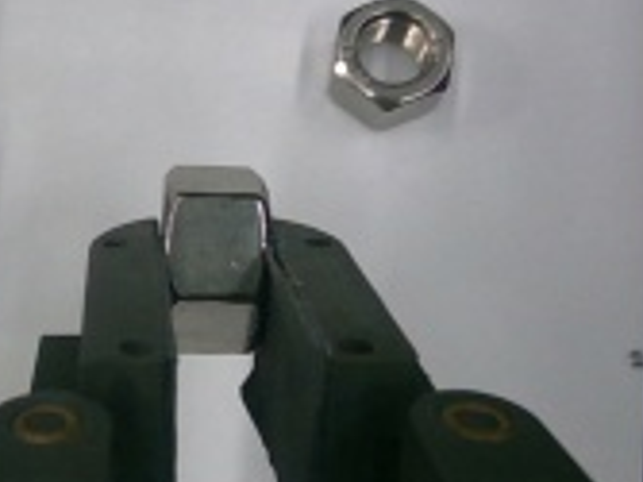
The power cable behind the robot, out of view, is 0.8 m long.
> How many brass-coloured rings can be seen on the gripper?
Two rings
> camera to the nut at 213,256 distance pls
9.1 cm
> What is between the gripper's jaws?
A metal hex nut
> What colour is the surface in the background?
The surface is a pale greyish white.
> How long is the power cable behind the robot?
The power cable is 0.8 m long.
